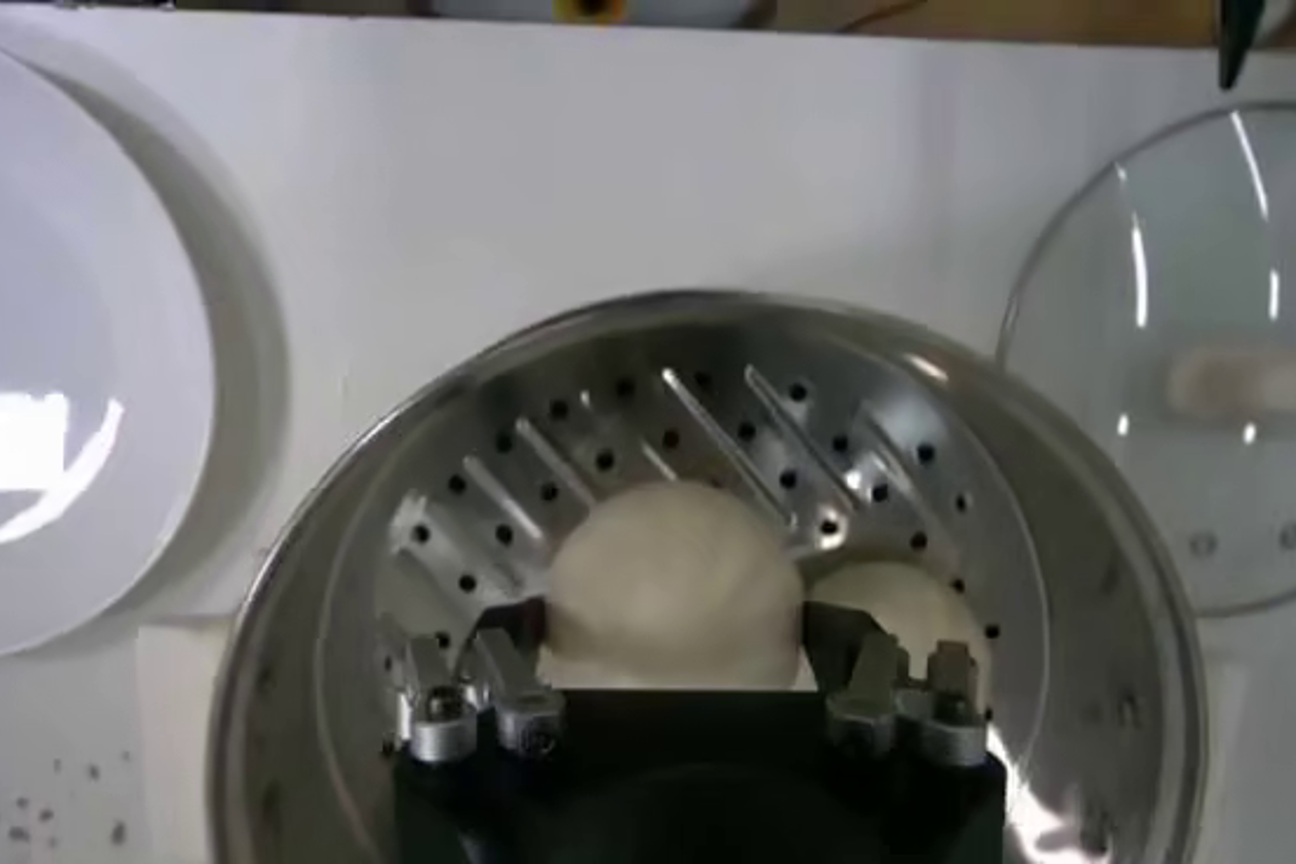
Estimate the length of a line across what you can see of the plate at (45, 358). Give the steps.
Real size ≈ 28.1 cm
Edge pixels: (44, 81), (44, 639)
Size in the image = 639 - 81 = 558 px
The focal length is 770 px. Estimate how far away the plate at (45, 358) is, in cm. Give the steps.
Depth = focal length · real size / size in the image = 770 · 28.1 / 558 = 38.8 cm
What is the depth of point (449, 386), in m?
0.200
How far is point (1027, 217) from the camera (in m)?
0.420
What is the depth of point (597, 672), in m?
0.217
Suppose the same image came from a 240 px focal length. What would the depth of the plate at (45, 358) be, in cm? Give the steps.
Depth = focal length · real size / size in the image = 240 · 28.1 / 558 = 12.1 cm
